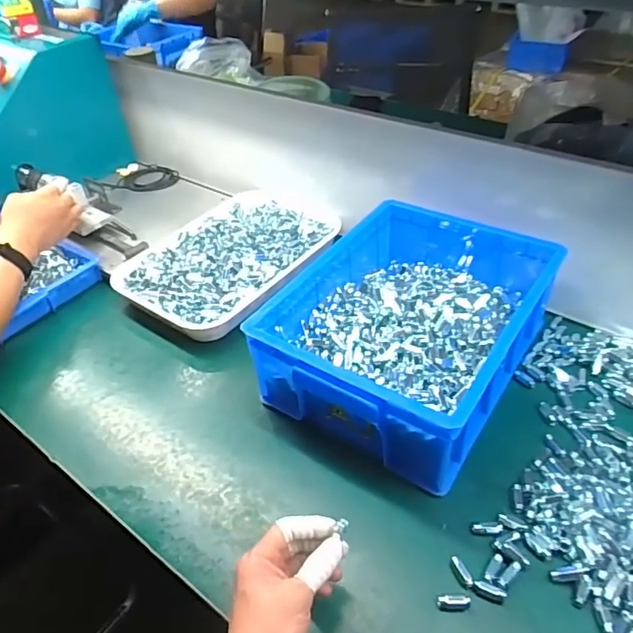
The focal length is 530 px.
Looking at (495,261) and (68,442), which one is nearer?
(68,442)

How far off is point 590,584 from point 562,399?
0.724 ft

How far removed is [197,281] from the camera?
2.628 ft

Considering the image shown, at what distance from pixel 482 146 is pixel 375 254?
0.209 meters

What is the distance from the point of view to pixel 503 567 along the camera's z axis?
490 millimetres

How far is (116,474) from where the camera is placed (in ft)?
1.993

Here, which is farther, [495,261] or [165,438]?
[495,261]

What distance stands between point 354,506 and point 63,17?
2.487 m

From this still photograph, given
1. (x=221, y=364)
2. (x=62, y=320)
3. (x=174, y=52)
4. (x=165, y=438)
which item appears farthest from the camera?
(x=174, y=52)

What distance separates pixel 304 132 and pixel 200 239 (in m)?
0.255

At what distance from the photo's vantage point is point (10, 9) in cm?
97.3

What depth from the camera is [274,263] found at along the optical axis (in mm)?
832

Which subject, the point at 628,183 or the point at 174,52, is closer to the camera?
the point at 628,183

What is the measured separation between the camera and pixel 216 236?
0.880m

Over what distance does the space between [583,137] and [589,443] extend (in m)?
0.378

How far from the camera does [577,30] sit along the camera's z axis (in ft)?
7.517

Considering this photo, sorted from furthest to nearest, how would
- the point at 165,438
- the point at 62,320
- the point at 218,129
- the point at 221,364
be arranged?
the point at 218,129, the point at 62,320, the point at 221,364, the point at 165,438

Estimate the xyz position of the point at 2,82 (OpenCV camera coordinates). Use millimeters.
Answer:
(-548, -408, 921)

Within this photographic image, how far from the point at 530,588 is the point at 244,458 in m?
0.318

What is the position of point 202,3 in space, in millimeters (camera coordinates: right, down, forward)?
(-374, -1028, 1732)

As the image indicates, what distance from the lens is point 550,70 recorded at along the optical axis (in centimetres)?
230.2

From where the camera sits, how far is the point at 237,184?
3.637ft

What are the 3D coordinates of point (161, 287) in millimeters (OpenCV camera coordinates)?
(-234, -43, 796)
